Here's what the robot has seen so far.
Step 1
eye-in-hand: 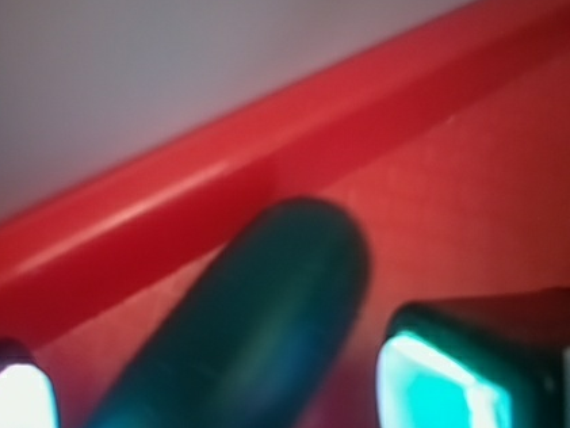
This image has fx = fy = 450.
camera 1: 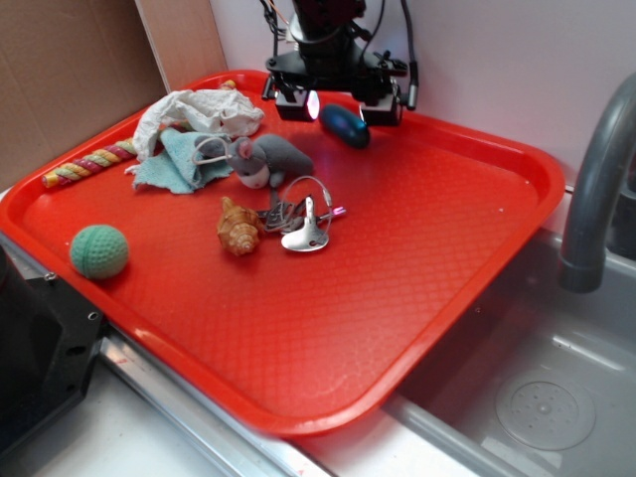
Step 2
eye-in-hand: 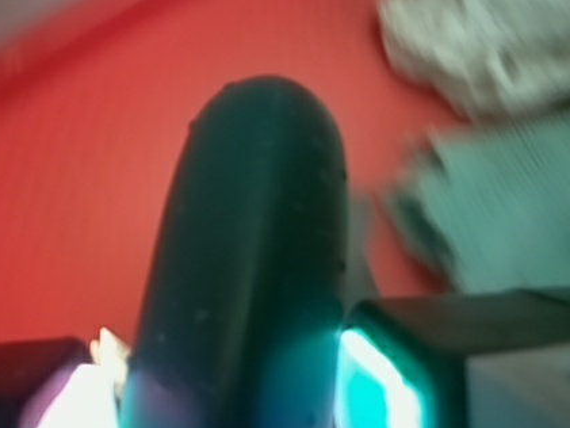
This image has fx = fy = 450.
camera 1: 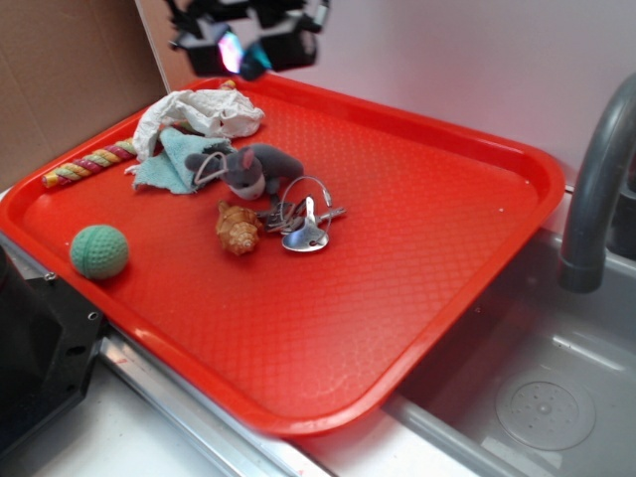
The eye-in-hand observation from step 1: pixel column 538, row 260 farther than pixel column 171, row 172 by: 1.0 in
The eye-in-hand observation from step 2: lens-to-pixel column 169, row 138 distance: 6.7 in
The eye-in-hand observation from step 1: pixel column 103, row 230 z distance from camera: 2.7 in
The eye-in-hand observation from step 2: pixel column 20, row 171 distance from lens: 6.5 in
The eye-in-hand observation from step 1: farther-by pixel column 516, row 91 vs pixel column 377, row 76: 1.0 in
